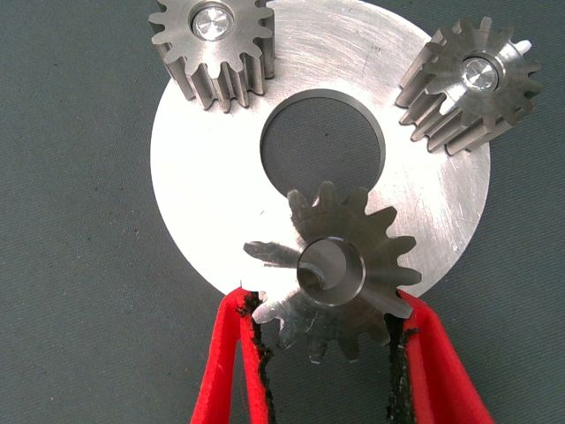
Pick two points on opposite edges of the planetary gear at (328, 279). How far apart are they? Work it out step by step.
True size: about 4.1 cm
Edges: (279, 338), (389, 207)
Apparent size = sqrt((389 - 279)^2 + (338 - 207)^2) = 171 px
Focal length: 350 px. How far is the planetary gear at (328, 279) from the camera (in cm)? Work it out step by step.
Distance from the camera = focal length * true size / apparent size = 350 * 4.1 / 171 = 8.4 cm
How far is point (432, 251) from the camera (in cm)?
13.1
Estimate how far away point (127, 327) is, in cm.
12.9
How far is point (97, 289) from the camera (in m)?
0.130
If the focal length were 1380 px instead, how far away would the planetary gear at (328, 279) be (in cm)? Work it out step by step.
Distance from the camera = focal length * true size / apparent size = 1380 * 4.1 / 171 = 33.1 cm
